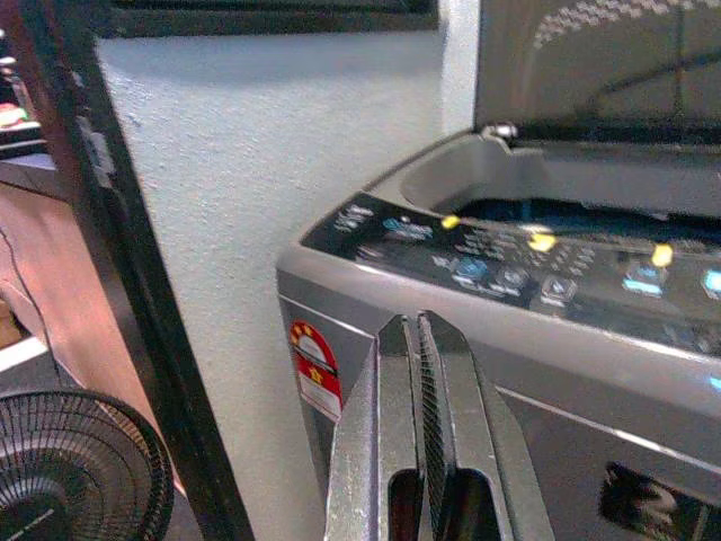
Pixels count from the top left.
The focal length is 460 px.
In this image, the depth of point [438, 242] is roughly fourteen inches.
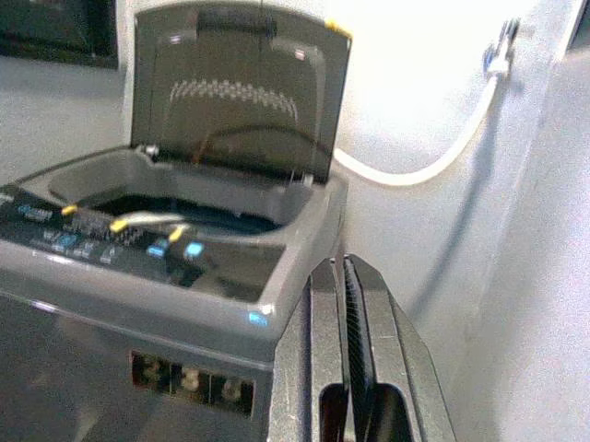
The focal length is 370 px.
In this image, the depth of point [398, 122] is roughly thirty-one inches.
